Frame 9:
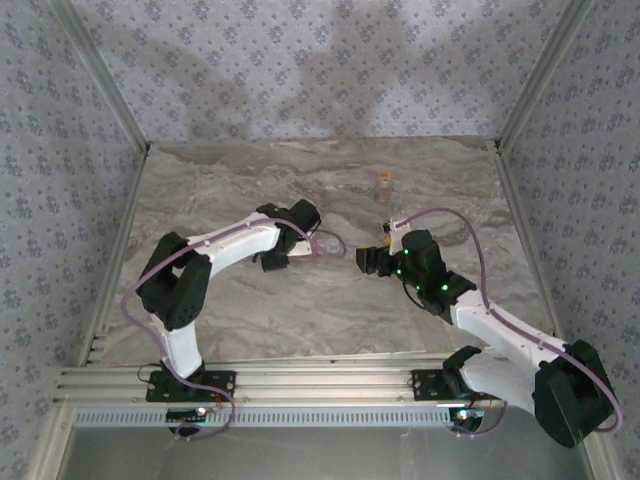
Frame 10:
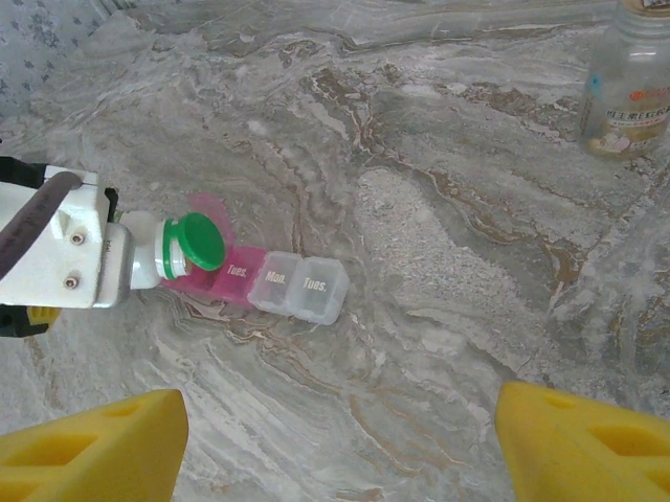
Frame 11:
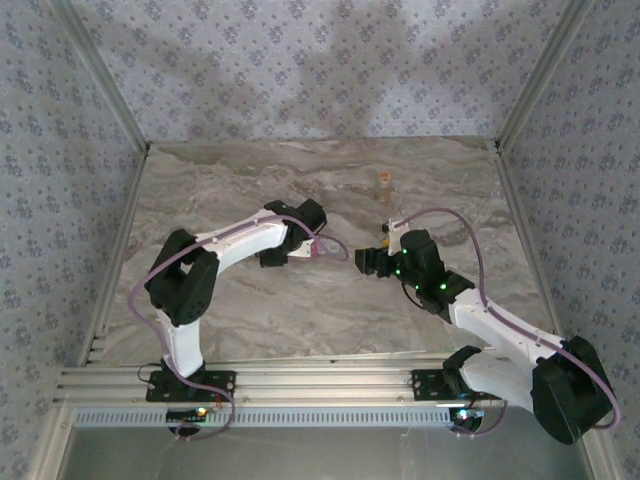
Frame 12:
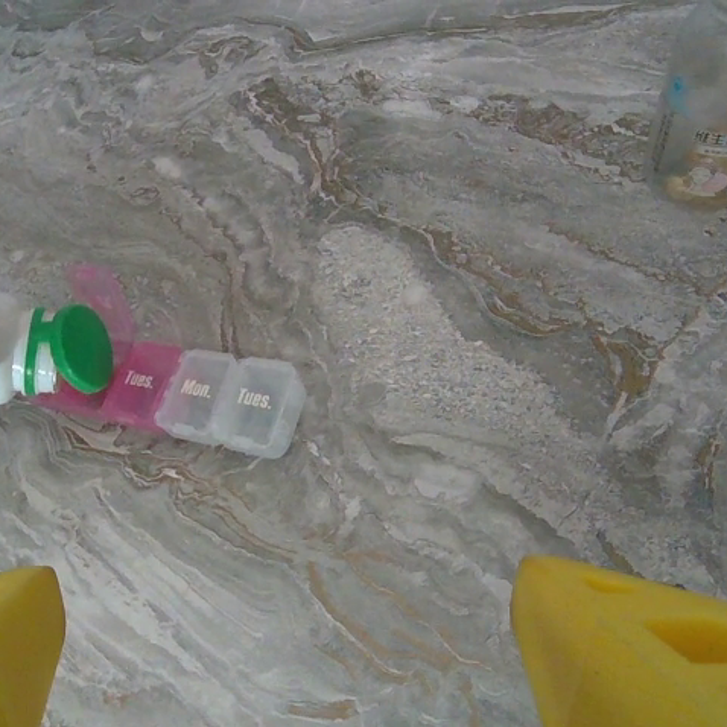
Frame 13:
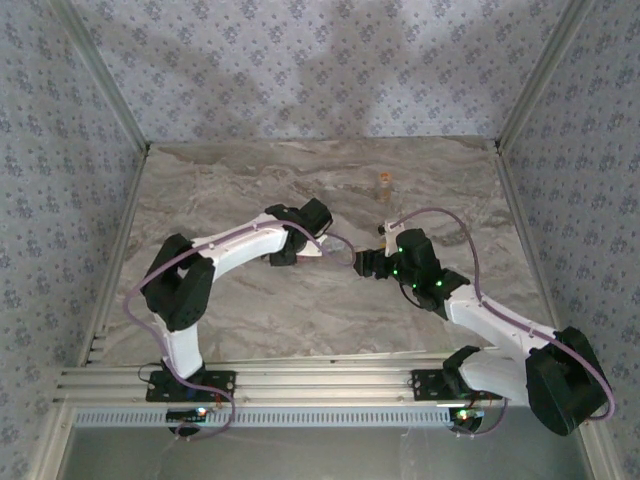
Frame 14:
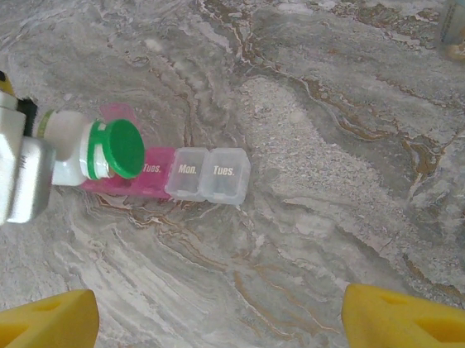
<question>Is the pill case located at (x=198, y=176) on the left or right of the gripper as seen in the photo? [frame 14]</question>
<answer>Left, judging by the image.</answer>
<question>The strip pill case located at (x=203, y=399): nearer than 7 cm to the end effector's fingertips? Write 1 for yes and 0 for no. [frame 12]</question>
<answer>0</answer>
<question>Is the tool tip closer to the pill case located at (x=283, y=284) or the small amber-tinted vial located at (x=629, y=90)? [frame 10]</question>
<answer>My pick is the pill case.</answer>
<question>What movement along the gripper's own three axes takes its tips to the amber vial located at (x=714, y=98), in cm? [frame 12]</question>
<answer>16.0 cm right, 6.9 cm up and 17.0 cm forward in the gripper frame.</answer>
